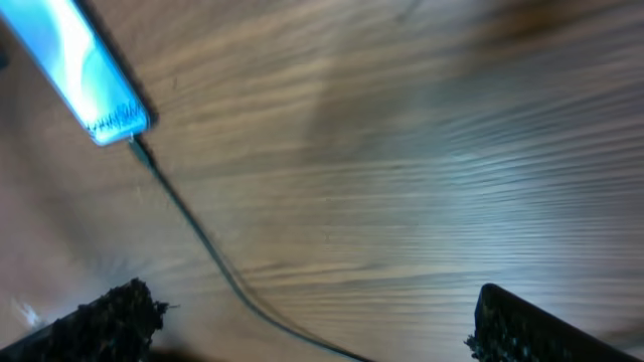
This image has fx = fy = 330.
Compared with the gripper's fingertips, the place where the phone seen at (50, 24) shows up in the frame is higher.
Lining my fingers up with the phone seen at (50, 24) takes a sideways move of 16.6 centimeters left.
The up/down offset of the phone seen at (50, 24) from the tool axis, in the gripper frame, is 7.5 centimeters up.
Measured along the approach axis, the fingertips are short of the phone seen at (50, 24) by 14.7 centimeters.
